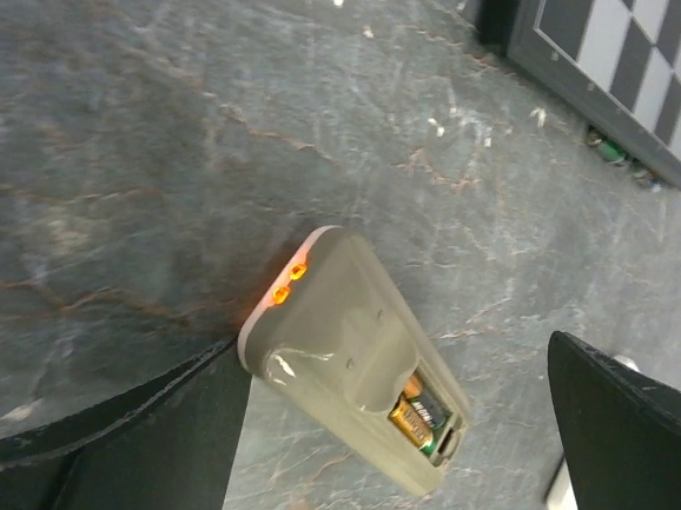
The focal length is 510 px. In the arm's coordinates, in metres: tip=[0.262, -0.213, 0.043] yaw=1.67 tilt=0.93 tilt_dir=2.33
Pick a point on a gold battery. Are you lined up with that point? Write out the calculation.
Gold battery: pixel (405, 418)
Going straight down, the gripper lands at: (370, 335)
Offset right in the picture ≈ 0.015 m
Offset up in the picture ≈ -0.039 m
Picture right, in the arm's axes = (cos(yaw), sin(yaw)) = (cos(1.67), sin(1.67)) = (-0.099, 0.995)
Picture up, in the arm's axes = (-sin(yaw), cos(yaw)) = (-0.995, -0.099)
Move = offset right × picture right + offset up × picture up = 0.015 × (-0.099, 0.995) + (-0.039) × (-0.995, -0.099) = (0.037, 0.019) m
Goal = tip + move = (0.262, -0.213) + (0.037, 0.019) = (0.299, -0.194) m
Length of the move = √(0.037² + 0.019²) = 0.042 m
Lined up (within 0.02 m)? 0.042 ≥ 0.02, so no
